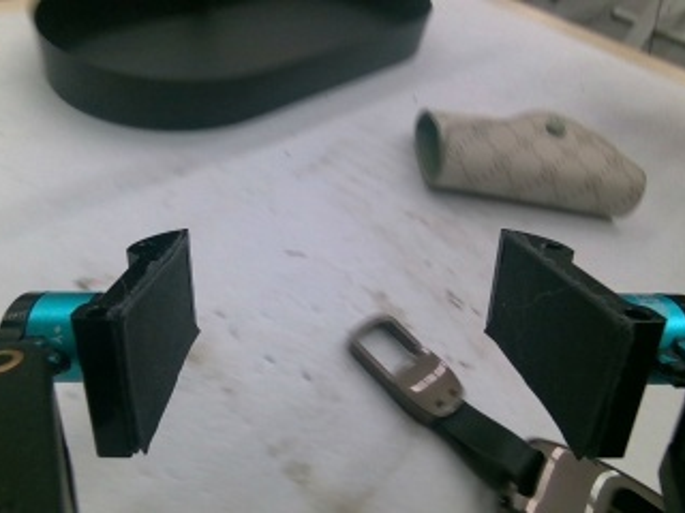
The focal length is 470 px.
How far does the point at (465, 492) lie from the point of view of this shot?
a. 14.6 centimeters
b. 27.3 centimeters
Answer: a
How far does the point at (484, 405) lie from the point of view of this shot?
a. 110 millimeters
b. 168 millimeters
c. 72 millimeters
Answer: b
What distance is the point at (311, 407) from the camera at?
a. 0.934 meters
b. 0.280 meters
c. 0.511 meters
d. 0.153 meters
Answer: d
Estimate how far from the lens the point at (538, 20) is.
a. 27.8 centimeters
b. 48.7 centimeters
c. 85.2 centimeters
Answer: b
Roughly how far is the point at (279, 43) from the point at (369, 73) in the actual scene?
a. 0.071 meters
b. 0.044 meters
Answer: a
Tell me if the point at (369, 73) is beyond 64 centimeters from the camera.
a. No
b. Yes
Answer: a
